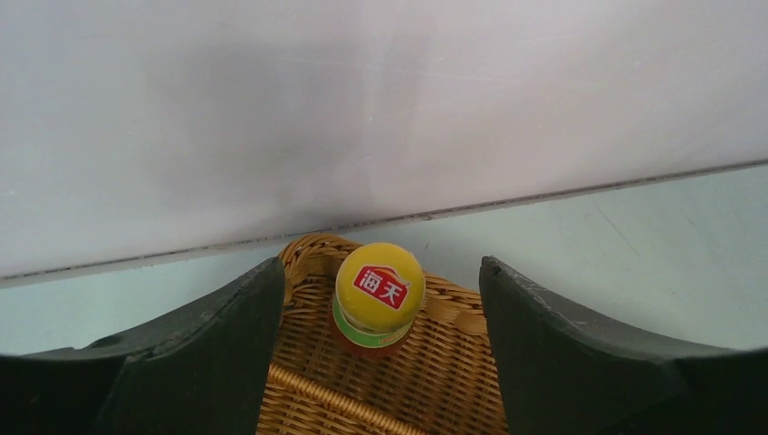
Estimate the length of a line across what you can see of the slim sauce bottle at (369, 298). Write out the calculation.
True size ≈ 3.2 cm
Opposite edges: (335, 291), (419, 309)
Size in pixels = √((419 - 335)² + (309 - 291)²) = 86 px
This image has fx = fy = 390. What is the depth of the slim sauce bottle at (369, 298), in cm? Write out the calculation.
Distance from the camera = focal length · true size / size in pixels = 390 · 3.2 / 86 = 14.5 cm
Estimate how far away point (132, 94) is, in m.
0.180
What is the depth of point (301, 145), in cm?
24.1
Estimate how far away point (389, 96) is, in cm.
21.7
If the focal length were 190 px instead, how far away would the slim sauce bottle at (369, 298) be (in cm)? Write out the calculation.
Distance from the camera = focal length · true size / size in pixels = 190 · 3.2 / 86 = 7.1 cm
